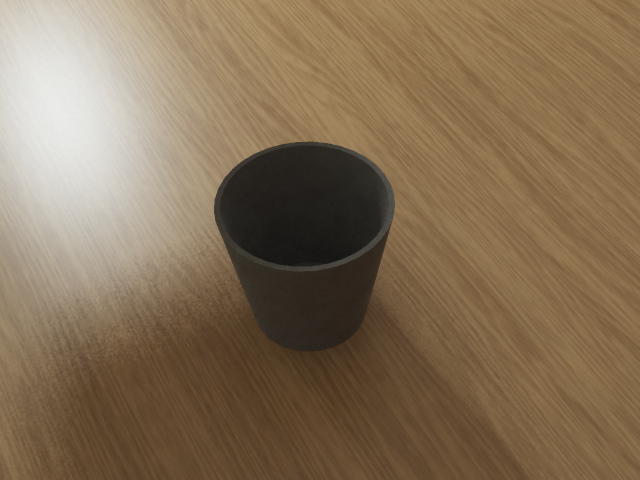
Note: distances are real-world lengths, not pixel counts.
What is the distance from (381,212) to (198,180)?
0.530 feet

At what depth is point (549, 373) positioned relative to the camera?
20.92 inches

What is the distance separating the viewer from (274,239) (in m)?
0.565

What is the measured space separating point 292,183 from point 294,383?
0.108 m

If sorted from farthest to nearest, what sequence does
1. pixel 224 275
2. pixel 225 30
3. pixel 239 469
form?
pixel 225 30, pixel 224 275, pixel 239 469

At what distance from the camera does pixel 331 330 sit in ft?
1.738

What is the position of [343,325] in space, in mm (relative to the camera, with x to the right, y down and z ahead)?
(12, 45, 532)

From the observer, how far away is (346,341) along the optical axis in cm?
54.9

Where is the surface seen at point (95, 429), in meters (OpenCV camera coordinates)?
(-0.115, 0.097, 0.516)

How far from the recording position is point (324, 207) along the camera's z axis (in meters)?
0.558

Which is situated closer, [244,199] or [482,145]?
[244,199]

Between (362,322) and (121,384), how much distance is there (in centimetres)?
13.4

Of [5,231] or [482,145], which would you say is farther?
[482,145]

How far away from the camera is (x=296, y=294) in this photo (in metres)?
0.494

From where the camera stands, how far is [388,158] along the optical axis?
0.646 m

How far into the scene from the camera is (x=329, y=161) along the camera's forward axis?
538 millimetres

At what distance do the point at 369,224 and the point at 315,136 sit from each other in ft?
0.458
